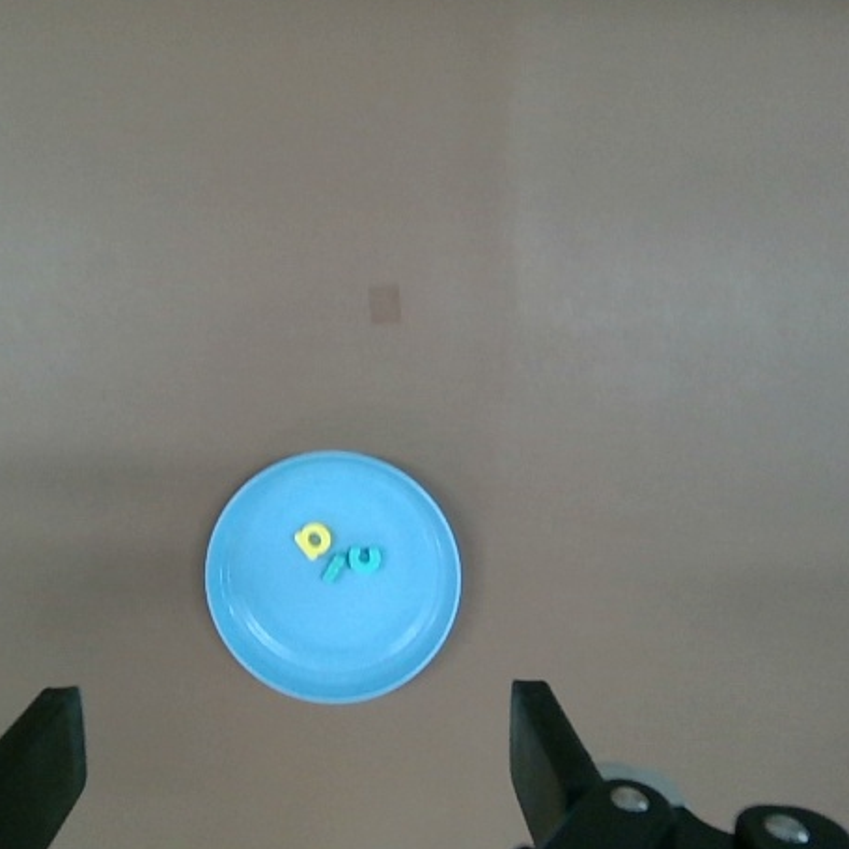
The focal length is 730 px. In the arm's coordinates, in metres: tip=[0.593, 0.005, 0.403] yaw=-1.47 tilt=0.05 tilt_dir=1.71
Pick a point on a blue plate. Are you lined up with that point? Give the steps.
Blue plate: at (286, 635)
Spot straight below the gripper: (361, 462)
Error right in the picture ≈ -0.063 m
Error up in the picture ≈ -0.140 m
Picture right, in the arm's axes = (cos(yaw), sin(yaw)) = (cos(-1.47), sin(-1.47)) = (0.101, -0.995)
Picture up, in the arm's axes = (-sin(yaw), cos(yaw)) = (0.995, 0.101)
Move = error right × picture right + error up × picture up = -0.063 × (0.101, -0.995) + (-0.140) × (0.995, 0.101) = (-0.146, 0.049) m
Target = tip + move = (0.593, 0.005) + (-0.146, 0.049) = (0.447, 0.054) m
Distance to move = √((-0.146)² + 0.049²) = 0.154 m
Lined up (within 0.02 m)? 0.154 ≥ 0.02, so no
